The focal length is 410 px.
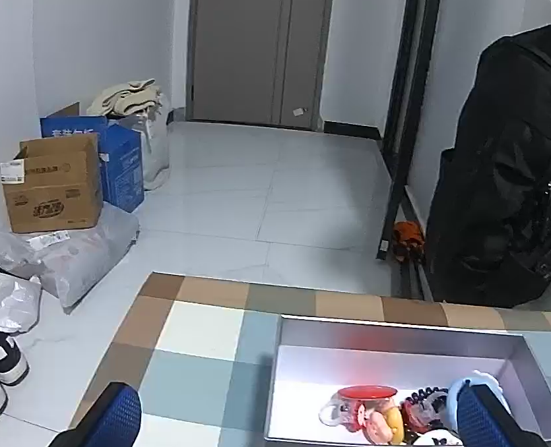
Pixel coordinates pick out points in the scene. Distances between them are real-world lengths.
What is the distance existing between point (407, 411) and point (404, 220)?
3.877ft

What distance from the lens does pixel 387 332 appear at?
256mm

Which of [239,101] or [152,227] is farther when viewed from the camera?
[239,101]

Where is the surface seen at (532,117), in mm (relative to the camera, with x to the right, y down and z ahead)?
(317, -145, 426)

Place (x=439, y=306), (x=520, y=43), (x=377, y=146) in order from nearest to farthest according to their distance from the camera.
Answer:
1. (x=439, y=306)
2. (x=520, y=43)
3. (x=377, y=146)

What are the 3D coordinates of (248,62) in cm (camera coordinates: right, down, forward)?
(-17.4, -100.3, 239.2)

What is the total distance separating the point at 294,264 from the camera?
1.20 m

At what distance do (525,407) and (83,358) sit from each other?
2.807ft

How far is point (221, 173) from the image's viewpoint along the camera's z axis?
1806mm

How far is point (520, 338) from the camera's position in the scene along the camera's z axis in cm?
24.8

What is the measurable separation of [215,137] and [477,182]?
1916mm

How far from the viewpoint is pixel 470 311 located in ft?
1.22

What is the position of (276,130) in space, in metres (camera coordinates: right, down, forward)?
(0.001, -0.583, 2.495)

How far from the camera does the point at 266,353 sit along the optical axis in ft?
1.02

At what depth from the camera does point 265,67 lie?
2.40 meters

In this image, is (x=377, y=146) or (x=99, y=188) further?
(x=377, y=146)

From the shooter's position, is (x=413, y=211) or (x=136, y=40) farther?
(x=136, y=40)

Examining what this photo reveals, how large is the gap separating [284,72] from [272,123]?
34.5 cm

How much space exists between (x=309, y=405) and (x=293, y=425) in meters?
0.02

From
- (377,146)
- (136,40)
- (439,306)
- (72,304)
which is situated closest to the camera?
(439,306)

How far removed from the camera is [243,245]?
4.182 feet

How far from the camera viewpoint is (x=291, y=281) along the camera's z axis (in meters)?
1.12

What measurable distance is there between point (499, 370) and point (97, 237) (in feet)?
3.37
